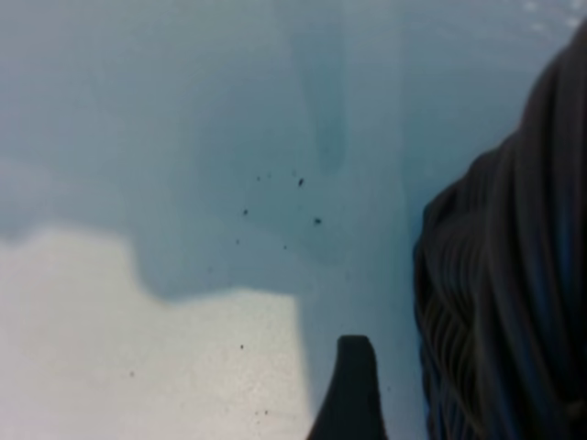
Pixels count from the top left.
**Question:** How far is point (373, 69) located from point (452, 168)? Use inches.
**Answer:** 1.8 in

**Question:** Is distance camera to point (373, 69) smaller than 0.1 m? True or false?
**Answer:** false

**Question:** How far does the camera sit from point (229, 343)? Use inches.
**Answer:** 6.6 in

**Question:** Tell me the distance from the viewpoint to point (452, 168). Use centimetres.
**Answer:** 16.8 cm

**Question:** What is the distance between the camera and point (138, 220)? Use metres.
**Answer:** 0.158 m

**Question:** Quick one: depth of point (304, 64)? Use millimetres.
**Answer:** 155 mm

